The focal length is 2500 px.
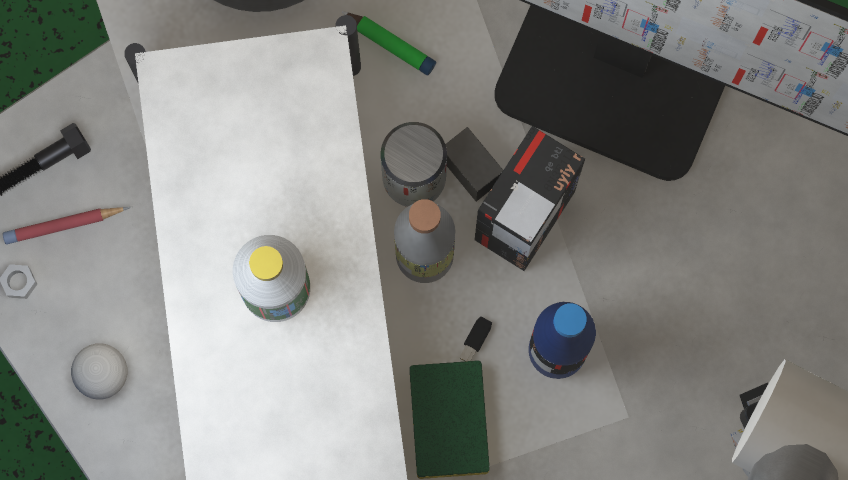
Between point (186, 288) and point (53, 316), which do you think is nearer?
point (186, 288)

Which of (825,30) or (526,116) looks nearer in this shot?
(825,30)

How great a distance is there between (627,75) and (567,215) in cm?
16.0

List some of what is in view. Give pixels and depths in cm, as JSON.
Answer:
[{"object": "ball", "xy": [99, 371], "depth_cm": 250.9}, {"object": "plug", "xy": [476, 338], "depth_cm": 255.6}]

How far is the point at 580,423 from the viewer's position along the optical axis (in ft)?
8.384

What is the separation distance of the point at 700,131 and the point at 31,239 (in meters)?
0.702

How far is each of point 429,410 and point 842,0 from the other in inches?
44.31

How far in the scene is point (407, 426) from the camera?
255.5 centimetres

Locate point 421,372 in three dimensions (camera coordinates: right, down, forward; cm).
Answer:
(-0.3, 13.4, 253.1)

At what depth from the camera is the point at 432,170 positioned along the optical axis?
247.5 cm

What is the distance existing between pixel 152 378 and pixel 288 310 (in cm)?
27.5

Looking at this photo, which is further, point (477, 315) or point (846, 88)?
point (477, 315)

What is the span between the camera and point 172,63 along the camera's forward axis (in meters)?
2.443

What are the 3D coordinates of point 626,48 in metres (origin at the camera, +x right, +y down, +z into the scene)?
(0.204, -0.193, 2.522)

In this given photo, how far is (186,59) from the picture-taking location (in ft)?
8.018

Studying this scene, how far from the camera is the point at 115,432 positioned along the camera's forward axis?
2555 millimetres

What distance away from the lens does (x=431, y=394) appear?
8.293 feet

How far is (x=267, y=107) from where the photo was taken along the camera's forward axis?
243.6cm
